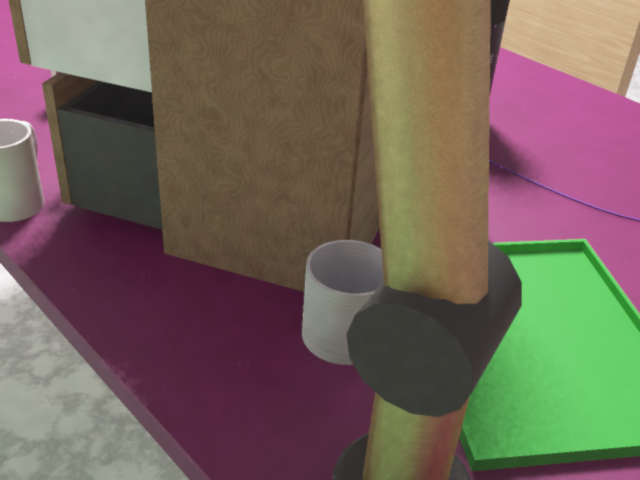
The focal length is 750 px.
Pick the farther one: the tray seen at column 559, row 366 or pixel column 412, row 345.
=> I'd go with the tray seen at column 559, row 366.
How far do you reckon the tray seen at column 559, row 366 is from the mug seen at column 333, row 306?
=> Just about 223 millimeters.
How far is pixel column 412, row 345 located from pixel column 8, row 81?
=> Close to 909 millimeters.
how far is pixel column 299, row 32 from pixel column 149, row 108 in real life
=> I'd say 379 millimeters.
How far is it from pixel column 634, row 86 over to pixel column 635, row 219?
=> About 2906 millimeters apart.
Give me the depth of the mug seen at column 333, row 306.
=> The depth is 646 millimeters.
what is distance of pixel column 299, row 32 to the camera
=> Roughly 609 millimeters.
Check whether the distance from the camera to pixel column 634, row 86 is below 7000 millimeters. Return a boolean.
=> true
